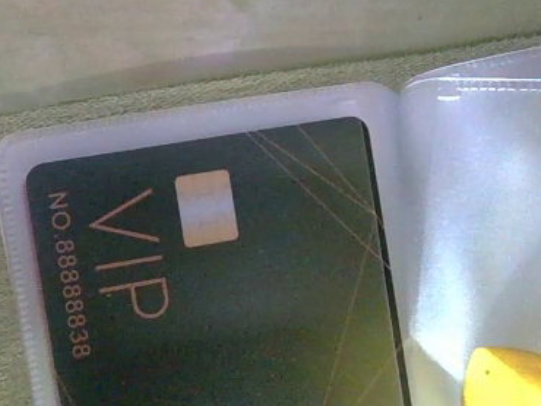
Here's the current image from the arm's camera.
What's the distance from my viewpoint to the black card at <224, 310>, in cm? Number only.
9.7
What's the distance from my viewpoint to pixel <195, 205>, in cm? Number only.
9.6
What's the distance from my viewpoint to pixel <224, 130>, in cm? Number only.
9.8
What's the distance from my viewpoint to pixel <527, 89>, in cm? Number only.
10.3
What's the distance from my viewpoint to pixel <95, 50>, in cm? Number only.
9.5
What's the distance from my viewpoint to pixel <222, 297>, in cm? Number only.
9.7
